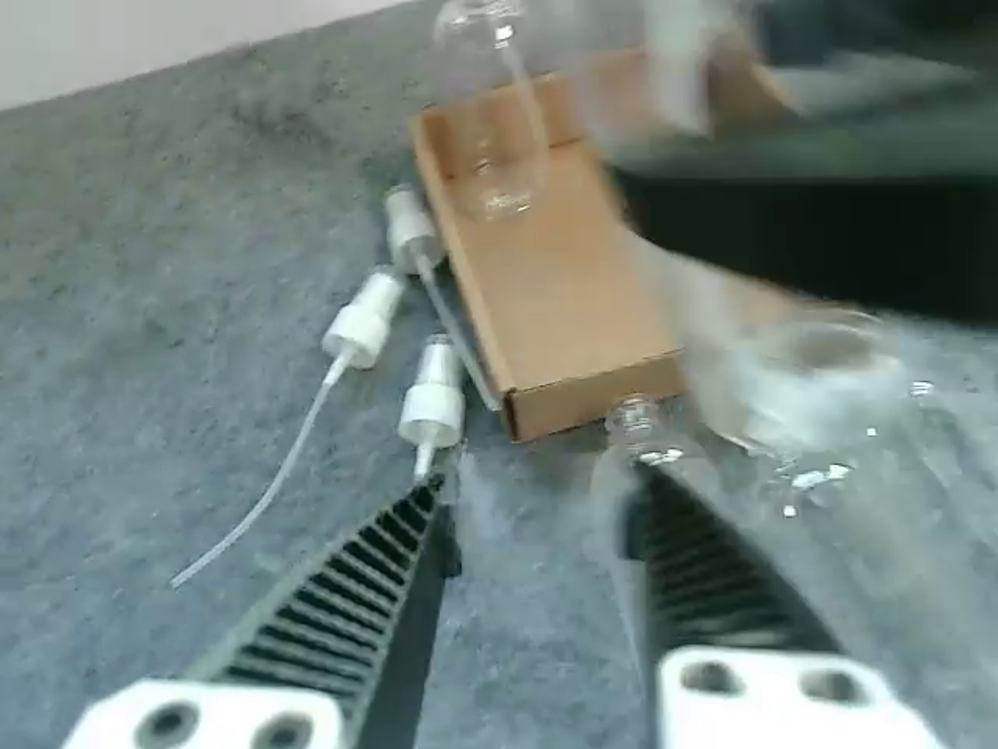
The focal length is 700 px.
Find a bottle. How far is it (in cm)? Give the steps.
Pixel: (496, 128)
Endpoints: (445, 112), (537, 103)
Span in the image = √((537 - 445)² + (112 - 103)²) = 92 px
Actual span ≈ 4.2 cm
Distance = focal length · actual span / span in the image = 700 · 4.2 / 92 = 32.0 cm
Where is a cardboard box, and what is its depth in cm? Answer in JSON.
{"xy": [573, 331], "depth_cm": 29.6}
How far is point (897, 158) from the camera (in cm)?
7.0
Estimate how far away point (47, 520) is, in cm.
27.8
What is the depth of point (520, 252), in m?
0.32
